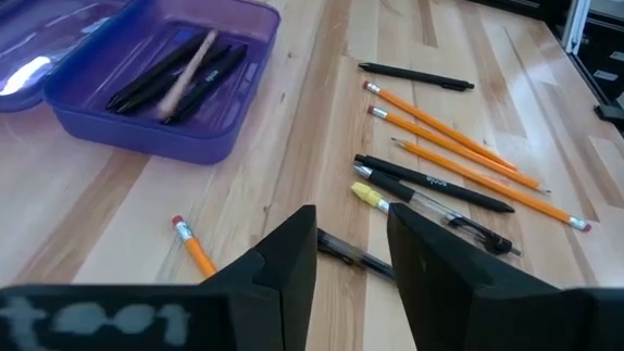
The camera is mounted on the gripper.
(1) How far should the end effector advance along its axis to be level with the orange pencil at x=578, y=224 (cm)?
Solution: 17.5 cm or so.
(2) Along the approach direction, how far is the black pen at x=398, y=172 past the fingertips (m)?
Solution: Roughly 0.183 m.
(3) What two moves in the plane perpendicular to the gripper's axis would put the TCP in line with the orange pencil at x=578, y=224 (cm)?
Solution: You'd move 21.4 cm right and 10.4 cm down.
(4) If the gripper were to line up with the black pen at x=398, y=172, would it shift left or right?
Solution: Should be right.
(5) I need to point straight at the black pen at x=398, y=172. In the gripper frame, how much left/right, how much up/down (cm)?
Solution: Move 5.2 cm right and 5.8 cm down.
